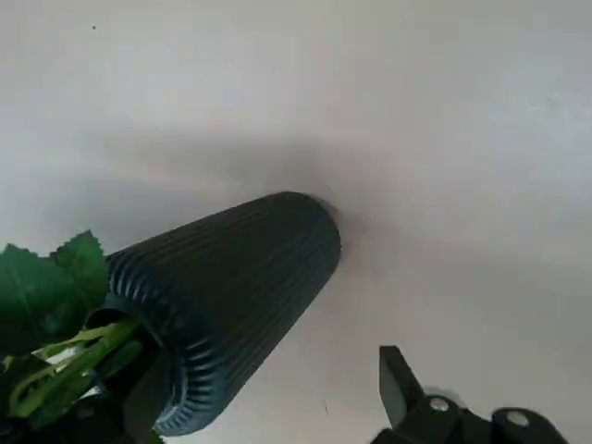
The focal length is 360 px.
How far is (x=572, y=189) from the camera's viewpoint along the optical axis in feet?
0.852

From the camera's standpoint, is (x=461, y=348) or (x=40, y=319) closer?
(x=40, y=319)

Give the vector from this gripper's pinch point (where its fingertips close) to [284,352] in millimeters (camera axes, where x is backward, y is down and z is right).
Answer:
(-211, 78, -5)

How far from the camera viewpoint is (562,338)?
0.931ft

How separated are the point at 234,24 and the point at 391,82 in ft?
0.478

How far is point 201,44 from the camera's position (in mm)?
322

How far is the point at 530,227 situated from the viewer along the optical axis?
10.76 inches

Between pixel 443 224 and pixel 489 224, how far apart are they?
34mm

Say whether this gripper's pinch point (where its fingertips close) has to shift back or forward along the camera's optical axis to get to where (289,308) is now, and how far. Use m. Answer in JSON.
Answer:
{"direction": "forward", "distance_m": 0.065}

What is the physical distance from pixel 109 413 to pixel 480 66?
0.298 m

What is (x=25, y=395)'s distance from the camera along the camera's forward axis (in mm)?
119

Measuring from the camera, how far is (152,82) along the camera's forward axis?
34.6 cm

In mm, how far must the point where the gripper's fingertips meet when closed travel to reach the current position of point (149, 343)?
57

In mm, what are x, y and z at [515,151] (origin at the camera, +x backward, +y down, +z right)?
(-265, -54, 163)

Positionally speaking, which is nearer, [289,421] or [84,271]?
[84,271]

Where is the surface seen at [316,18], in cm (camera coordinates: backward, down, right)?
(-28.7, -16.6, 1.6)

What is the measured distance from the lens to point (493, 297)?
29.3 cm

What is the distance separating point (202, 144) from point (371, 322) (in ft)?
0.760

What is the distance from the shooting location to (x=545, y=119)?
255 millimetres

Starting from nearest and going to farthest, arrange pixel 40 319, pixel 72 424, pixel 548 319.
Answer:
pixel 72 424
pixel 40 319
pixel 548 319

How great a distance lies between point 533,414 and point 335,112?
25.4cm

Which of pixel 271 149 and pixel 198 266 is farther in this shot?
pixel 271 149

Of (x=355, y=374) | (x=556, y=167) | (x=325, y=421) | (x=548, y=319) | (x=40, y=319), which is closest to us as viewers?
(x=40, y=319)

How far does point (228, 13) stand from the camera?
308 millimetres

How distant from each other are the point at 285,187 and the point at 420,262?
135 mm

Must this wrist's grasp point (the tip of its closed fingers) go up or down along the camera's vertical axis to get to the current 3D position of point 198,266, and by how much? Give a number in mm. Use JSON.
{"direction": "up", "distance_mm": 33}

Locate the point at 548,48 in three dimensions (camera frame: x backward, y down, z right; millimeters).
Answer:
(-246, -121, 173)
